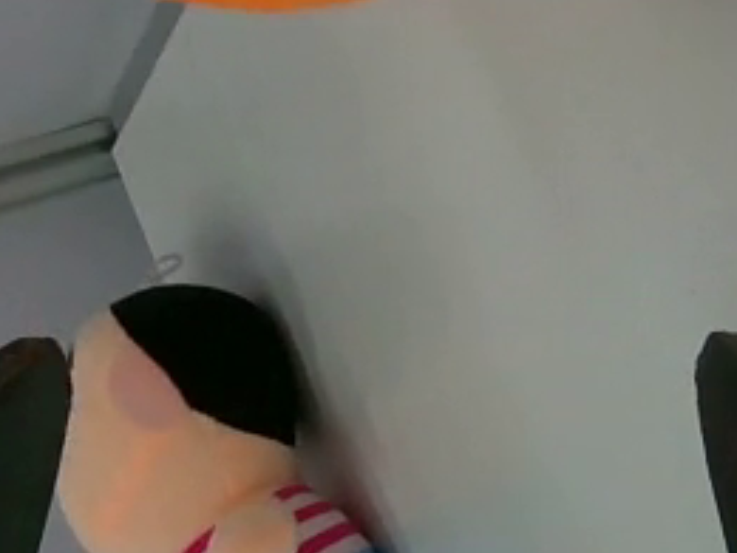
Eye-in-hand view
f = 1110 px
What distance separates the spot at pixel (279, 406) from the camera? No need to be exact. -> around 0.42 metres
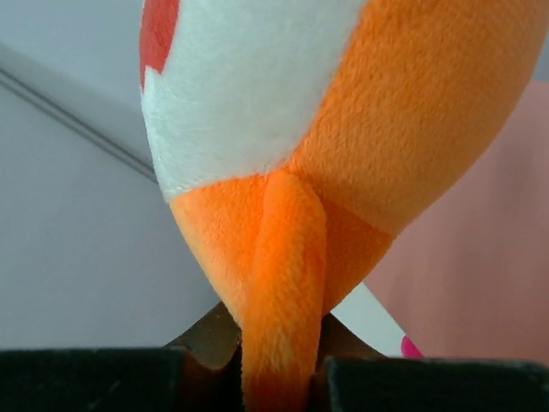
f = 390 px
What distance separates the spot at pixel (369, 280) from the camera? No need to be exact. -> around 0.26 metres
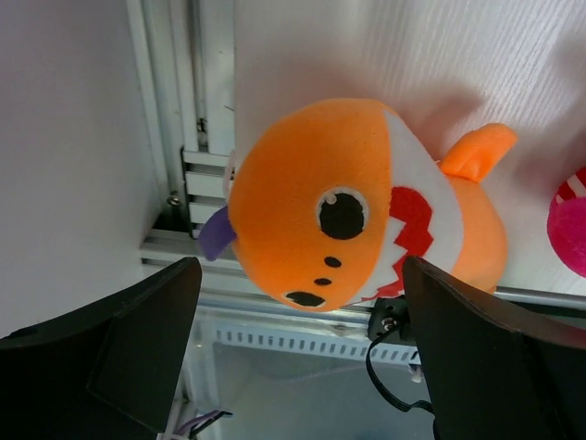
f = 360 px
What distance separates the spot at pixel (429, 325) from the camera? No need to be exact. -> around 0.12 metres
